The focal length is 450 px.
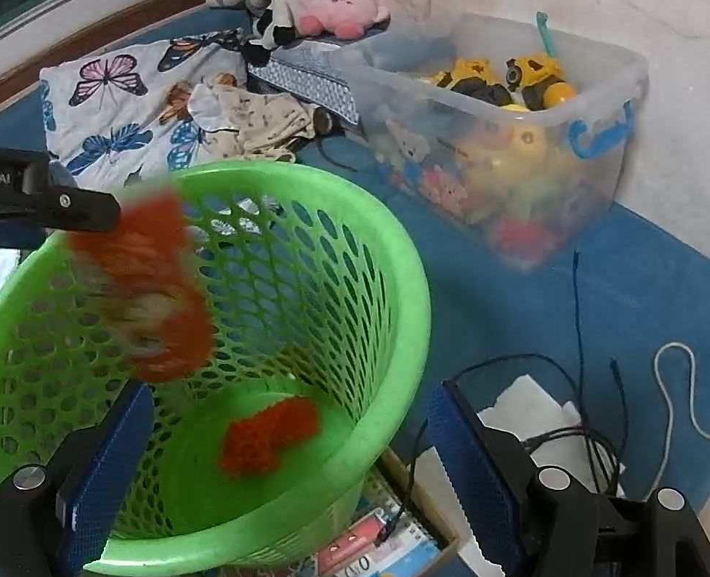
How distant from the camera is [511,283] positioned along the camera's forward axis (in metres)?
0.58

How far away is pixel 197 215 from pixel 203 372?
0.537 feet

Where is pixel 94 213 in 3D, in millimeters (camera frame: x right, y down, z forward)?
(-111, -32, 167)

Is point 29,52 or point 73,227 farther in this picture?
point 29,52

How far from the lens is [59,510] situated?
0.06 meters

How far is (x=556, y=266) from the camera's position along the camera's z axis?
584 millimetres

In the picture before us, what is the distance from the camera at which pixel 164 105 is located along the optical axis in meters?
1.01

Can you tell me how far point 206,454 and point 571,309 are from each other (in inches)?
18.14

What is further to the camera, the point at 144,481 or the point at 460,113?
the point at 460,113

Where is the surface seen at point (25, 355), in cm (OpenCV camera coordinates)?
(-21.1, 4.7, 23.0)

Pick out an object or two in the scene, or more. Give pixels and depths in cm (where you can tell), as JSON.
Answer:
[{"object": "blue mattress", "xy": [650, 296], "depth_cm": 51.0}, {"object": "red snack packet", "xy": [150, 296]}, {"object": "green perforated basket", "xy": [404, 310], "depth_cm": 19.8}]

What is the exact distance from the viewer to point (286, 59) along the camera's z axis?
3.416ft

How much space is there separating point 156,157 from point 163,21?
0.69 m

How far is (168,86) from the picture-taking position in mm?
1015

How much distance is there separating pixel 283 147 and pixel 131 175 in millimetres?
390

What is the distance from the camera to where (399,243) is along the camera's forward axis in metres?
0.23

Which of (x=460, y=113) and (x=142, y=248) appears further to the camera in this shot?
(x=460, y=113)

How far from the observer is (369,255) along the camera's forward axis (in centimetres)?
25.3
